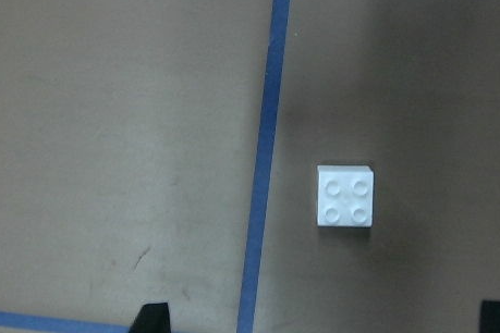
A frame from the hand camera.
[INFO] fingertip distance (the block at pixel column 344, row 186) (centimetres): 14.0
